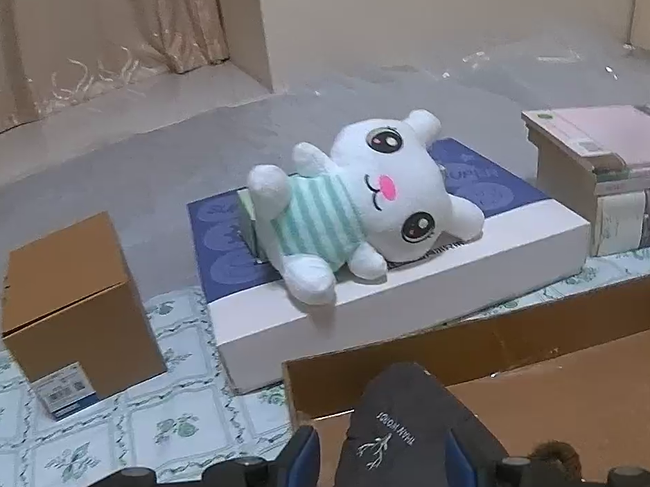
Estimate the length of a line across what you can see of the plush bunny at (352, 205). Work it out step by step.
Actual size: about 15.6 cm
Edges: (262, 247), (438, 167)
Size in pixels = sqrt((438 - 262)^2 + (247 - 167)^2) = 193 px
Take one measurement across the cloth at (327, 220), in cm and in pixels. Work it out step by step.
Actual size: about 6.3 cm
Edges: (287, 207), (364, 233)
Size in pixels = sqrt((364 - 287)^2 + (233 - 207)^2) = 81 px
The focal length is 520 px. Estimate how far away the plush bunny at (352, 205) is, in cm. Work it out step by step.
Distance from the camera = focal length * actual size / size in pixels = 520 * 15.6 / 193 = 42.0 cm
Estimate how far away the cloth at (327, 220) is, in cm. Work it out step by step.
Distance from the camera = focal length * actual size / size in pixels = 520 * 6.3 / 81 = 40.4 cm
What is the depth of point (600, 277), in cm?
49.2
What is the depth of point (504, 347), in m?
0.390
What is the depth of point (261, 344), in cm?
39.2
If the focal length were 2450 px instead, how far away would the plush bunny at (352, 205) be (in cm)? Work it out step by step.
Distance from the camera = focal length * actual size / size in pixels = 2450 * 15.6 / 193 = 198.0 cm
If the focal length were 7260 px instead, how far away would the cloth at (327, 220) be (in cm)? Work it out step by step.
Distance from the camera = focal length * actual size / size in pixels = 7260 * 6.3 / 81 = 564.7 cm
